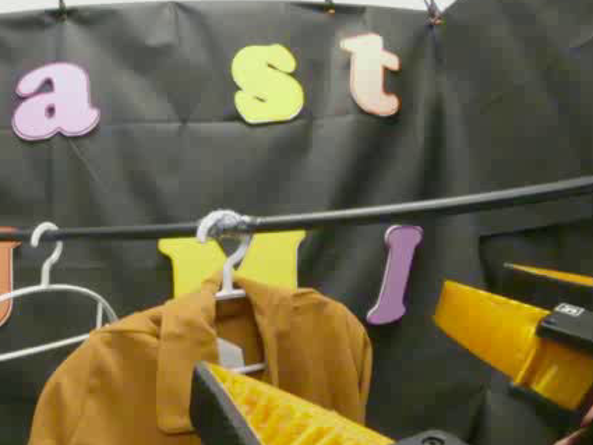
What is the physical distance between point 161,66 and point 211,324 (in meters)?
0.795

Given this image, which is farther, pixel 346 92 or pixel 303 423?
pixel 346 92

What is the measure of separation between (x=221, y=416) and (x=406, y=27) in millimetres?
1268

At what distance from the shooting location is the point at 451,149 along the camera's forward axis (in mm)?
1086

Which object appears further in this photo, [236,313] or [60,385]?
[236,313]

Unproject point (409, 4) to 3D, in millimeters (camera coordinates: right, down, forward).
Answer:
(453, -750, 1294)

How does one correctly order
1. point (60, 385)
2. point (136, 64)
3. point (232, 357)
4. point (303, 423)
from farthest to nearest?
point (136, 64), point (232, 357), point (60, 385), point (303, 423)

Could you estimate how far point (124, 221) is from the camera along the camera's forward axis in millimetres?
887

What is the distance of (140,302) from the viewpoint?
0.886m

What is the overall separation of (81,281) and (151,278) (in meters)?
0.149

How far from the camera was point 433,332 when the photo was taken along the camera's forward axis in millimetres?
1024

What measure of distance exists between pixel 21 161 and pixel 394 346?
0.997 metres

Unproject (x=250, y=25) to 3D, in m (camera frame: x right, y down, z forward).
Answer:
(-0.076, -0.541, 1.011)

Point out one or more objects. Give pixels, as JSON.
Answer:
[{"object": "rail", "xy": [314, 218]}, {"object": "empty hanger", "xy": [18, 325]}]

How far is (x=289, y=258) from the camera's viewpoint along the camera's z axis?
3.184 feet

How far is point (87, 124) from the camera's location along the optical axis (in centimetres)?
86.9

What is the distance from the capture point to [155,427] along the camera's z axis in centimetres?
34.1

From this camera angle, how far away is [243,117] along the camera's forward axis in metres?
0.985
